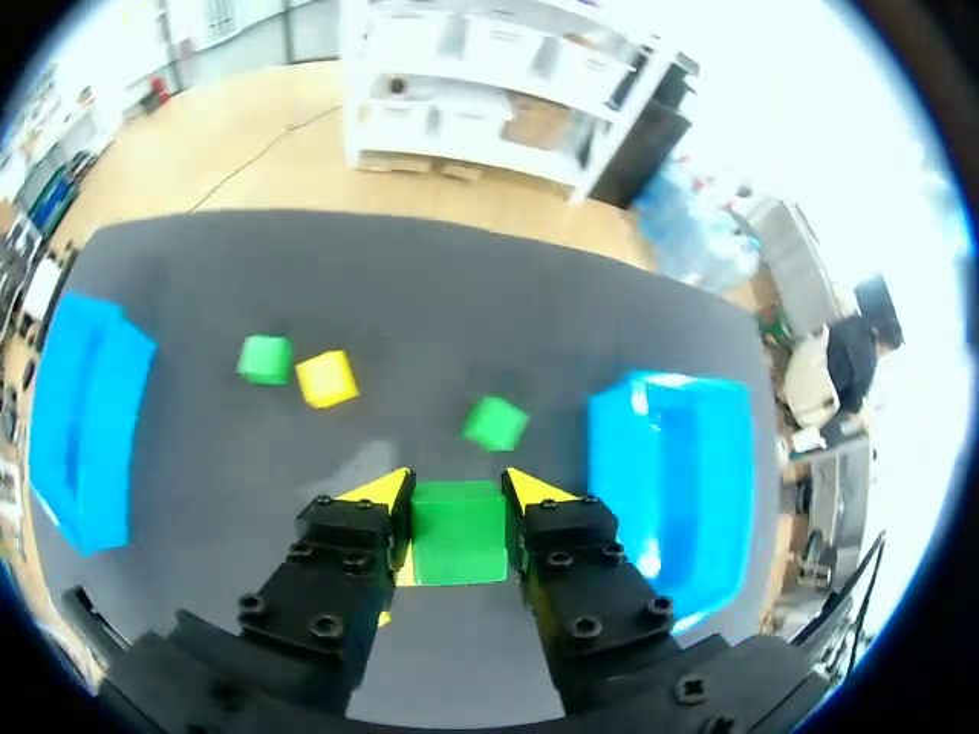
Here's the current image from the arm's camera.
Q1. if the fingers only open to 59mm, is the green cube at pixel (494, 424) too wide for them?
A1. no

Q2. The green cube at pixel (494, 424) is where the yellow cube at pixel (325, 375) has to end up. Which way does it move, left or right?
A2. right

